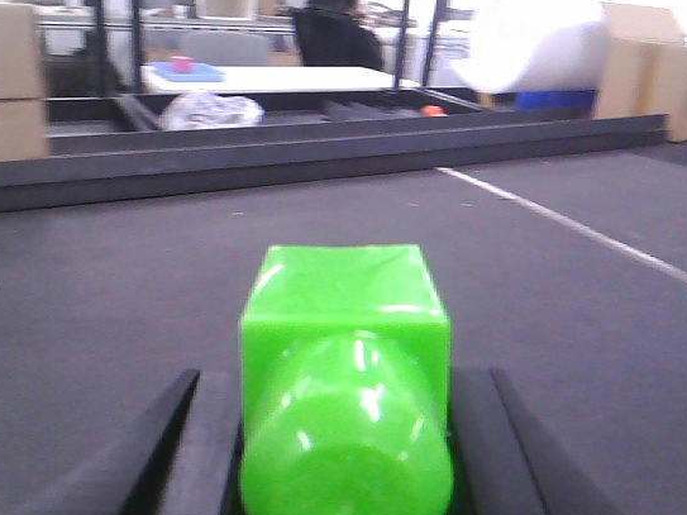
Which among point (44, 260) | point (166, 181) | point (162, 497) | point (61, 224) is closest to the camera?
point (162, 497)

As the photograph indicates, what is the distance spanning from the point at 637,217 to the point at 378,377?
1.170m

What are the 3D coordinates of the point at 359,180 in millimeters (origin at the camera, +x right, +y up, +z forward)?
(32, 152, 1224)

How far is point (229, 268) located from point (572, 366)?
44.1 cm

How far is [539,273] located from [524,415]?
2.724 ft

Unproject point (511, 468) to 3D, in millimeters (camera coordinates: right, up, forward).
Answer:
(24, -31, 93)

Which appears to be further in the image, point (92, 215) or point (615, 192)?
point (615, 192)

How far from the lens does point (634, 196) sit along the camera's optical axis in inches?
48.98

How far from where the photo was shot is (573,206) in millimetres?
1168

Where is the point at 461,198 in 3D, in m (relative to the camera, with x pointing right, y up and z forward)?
(0.219, 0.111, 1.165)

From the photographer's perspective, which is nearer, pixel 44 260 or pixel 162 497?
pixel 162 497

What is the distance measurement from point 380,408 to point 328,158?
1.136 metres

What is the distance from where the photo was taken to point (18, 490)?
0.484m

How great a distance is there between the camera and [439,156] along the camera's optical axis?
132.9cm

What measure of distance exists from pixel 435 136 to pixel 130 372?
2.903ft

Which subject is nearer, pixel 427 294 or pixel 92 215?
pixel 427 294

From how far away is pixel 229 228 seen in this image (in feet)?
3.177

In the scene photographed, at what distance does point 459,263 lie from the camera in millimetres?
909

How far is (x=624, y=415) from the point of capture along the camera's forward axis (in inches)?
24.58

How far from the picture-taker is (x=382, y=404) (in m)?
0.093

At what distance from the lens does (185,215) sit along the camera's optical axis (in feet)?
3.286

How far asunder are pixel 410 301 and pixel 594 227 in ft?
3.463

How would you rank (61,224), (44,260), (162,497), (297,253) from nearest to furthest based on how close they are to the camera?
(162,497)
(297,253)
(44,260)
(61,224)
